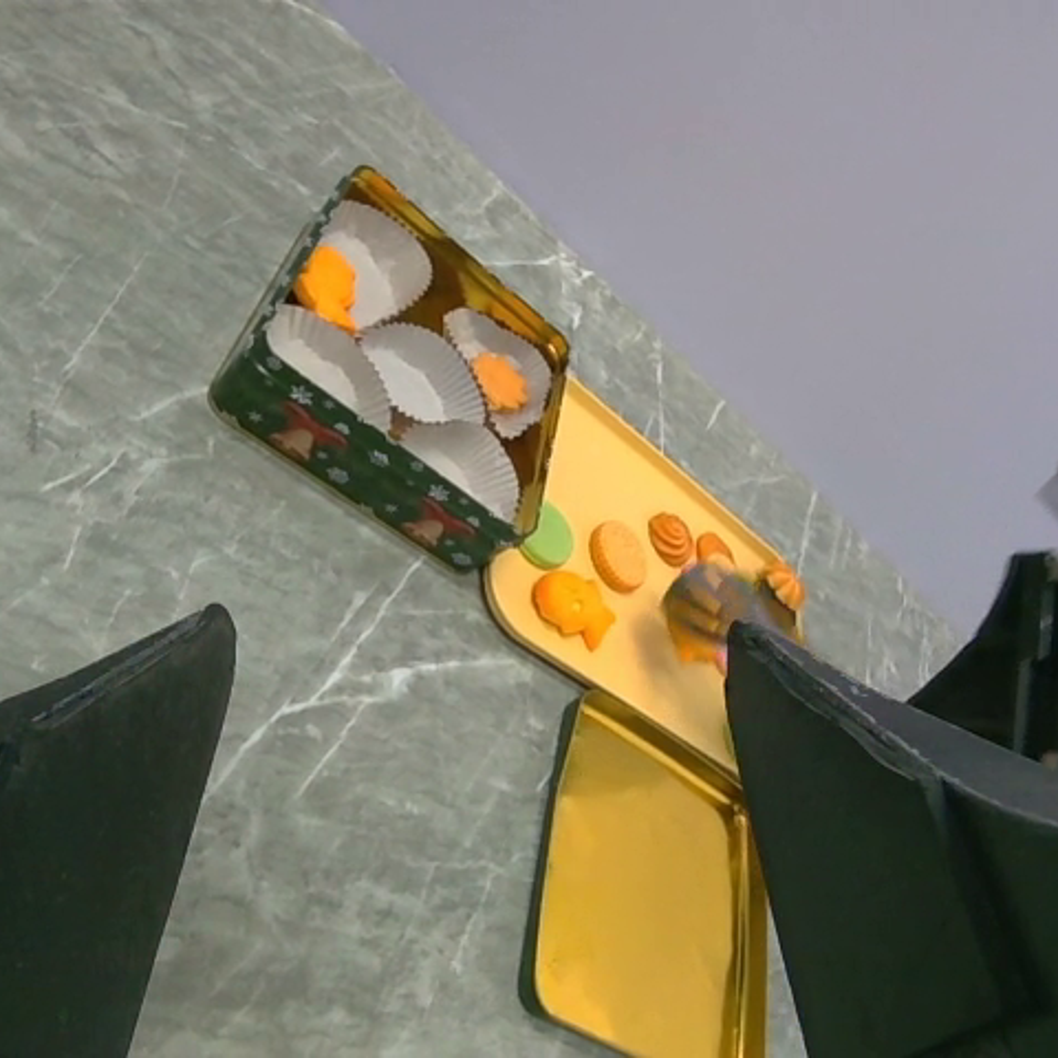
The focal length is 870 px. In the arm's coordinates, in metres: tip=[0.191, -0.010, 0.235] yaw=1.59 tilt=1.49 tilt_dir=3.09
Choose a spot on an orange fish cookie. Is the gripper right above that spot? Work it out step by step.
Orange fish cookie: pixel (569, 600)
Where the gripper would land: (33, 852)
Gap right in the image ≈ 0.241 m
Gap up in the image ≈ 0.182 m
Image right, in the arm's axes = (cos(yaw), sin(yaw)) = (cos(1.59), sin(1.59)) = (-0.019, 1.000)
Image up, in the arm's axes = (-sin(yaw), cos(yaw)) = (-1.000, -0.019)
Move = gap right · image right + gap up · image up = 0.241 · (-0.019, 1.000) + 0.182 · (-1.000, -0.019) = (-0.187, 0.238) m
New position = tip + move = (0.191, -0.010) + (-0.187, 0.238) = (0.004, 0.228) m
Distance to move = √((-0.187)² + 0.238²) = 0.303 m
Lined up (within 0.02 m)? 0.303 ≥ 0.02, so no
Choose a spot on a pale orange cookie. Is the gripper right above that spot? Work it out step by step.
Pale orange cookie: pixel (618, 560)
Where the gripper would land: (33, 852)
Gap right in the image ≈ 0.288 m
Gap up in the image ≈ 0.231 m
Image right, in the arm's axes = (cos(yaw), sin(yaw)) = (cos(1.59), sin(1.59)) = (-0.019, 1.000)
Image up, in the arm's axes = (-sin(yaw), cos(yaw)) = (-1.000, -0.019)
Move = gap right · image right + gap up · image up = 0.288 · (-0.019, 1.000) + 0.231 · (-1.000, -0.019) = (-0.236, 0.284) m
New position = tip + move = (0.191, -0.010) + (-0.236, 0.284) = (-0.045, 0.274) m
Distance to move = √((-0.236)² + 0.284²) = 0.369 m
Lined up (within 0.02 m)? 0.369 ≥ 0.02, so no
